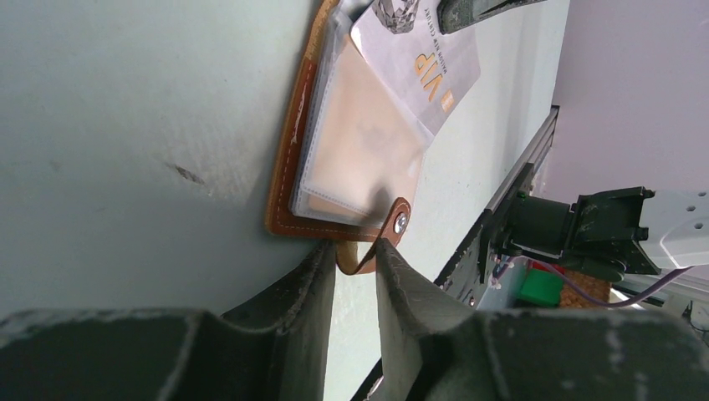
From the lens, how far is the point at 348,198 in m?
0.140

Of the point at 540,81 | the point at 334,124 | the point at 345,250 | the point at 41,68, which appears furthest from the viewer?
the point at 540,81

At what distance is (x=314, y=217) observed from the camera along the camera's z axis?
127 mm

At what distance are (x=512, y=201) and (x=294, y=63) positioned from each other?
0.376 metres

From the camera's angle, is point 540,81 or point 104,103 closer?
point 104,103

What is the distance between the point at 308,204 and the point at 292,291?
0.134 feet

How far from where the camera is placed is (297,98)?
115 mm

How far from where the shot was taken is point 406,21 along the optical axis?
140 mm

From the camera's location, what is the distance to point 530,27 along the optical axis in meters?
0.358

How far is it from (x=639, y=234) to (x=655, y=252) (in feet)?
0.067

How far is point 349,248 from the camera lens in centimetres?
15.4

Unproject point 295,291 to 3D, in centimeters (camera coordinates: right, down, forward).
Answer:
(-1.5, 2.2, 8.8)

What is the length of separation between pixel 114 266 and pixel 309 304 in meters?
0.047

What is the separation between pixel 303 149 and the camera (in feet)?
0.385

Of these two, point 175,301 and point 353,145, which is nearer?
point 175,301

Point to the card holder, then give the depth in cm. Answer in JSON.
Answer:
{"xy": [288, 167], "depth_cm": 11.6}

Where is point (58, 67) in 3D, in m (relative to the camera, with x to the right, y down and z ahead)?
(-0.056, -0.025, 0.067)

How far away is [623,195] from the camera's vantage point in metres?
0.372

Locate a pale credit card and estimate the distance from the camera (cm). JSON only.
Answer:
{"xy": [418, 75], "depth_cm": 15.9}
